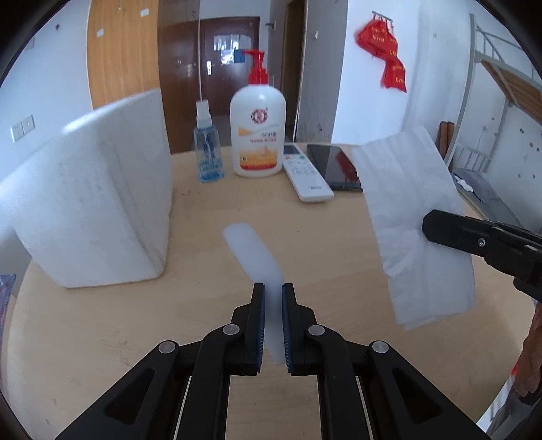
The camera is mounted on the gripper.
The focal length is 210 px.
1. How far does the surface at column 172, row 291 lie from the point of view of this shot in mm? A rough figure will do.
Around 181 millimeters.
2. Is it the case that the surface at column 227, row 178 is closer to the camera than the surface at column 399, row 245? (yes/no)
No.
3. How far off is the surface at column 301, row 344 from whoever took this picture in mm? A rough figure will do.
Around 75 millimeters.
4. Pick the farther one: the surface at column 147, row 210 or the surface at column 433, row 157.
The surface at column 147, row 210.
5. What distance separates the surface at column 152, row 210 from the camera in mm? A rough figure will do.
Around 178 millimeters.
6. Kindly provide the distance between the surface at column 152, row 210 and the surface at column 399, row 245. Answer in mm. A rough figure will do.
Around 206 millimeters.
